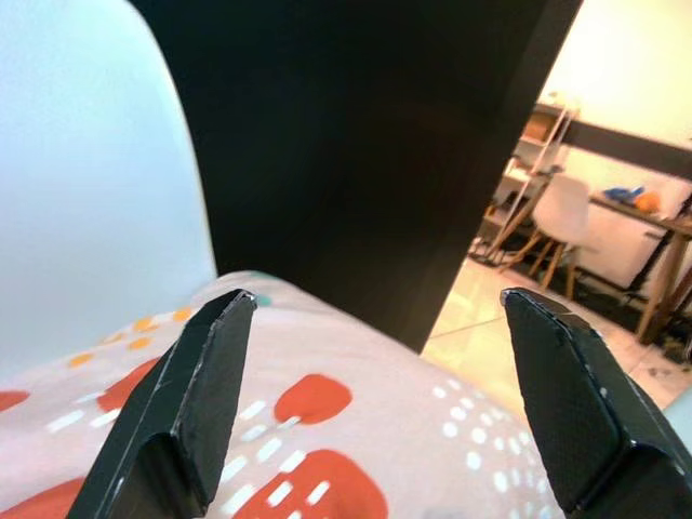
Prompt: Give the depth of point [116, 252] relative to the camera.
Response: It's about 39.0 centimetres away.

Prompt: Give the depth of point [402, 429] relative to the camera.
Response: It's about 34.1 centimetres away.

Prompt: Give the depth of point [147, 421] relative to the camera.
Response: It's about 6.9 centimetres away.

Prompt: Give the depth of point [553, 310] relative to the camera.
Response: It's about 9.3 centimetres away.

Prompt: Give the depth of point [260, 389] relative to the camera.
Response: It's about 35.0 centimetres away.

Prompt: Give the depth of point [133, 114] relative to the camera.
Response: It's about 40.2 centimetres away.

